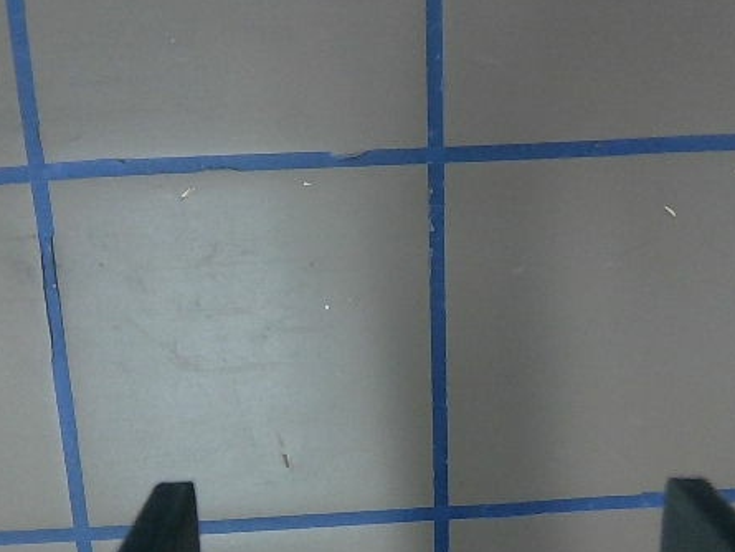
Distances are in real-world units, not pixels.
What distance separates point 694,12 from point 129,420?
43.2cm

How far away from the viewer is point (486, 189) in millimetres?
481

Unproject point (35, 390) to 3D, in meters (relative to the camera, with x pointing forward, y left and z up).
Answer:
(0.492, 0.212, -0.073)

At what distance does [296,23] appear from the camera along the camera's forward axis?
459 mm

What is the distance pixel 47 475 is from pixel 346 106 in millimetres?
306

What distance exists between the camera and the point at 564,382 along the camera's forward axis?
50.6cm

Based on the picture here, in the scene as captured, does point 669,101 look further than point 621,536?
No

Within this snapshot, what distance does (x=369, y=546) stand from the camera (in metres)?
0.521

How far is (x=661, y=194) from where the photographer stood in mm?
486

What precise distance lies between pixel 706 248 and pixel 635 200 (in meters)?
0.057

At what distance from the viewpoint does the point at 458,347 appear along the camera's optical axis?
49.9 centimetres

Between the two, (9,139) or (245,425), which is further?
(245,425)

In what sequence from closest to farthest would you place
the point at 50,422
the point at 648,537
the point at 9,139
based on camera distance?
the point at 9,139 < the point at 50,422 < the point at 648,537

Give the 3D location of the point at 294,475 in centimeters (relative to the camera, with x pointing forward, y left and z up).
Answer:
(51.0, 4.8, -13.2)

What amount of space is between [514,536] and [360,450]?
0.407 feet

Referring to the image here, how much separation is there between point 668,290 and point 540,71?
16.2cm

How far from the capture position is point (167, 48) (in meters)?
0.459

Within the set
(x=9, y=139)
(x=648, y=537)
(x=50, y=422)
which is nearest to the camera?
(x=9, y=139)

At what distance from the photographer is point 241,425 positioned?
1.648ft

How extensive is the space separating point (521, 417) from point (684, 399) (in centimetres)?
11.0

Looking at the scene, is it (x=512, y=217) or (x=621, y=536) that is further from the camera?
(x=621, y=536)

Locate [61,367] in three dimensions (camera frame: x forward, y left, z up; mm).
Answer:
(490, 194, -58)

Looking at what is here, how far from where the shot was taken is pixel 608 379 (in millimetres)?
506
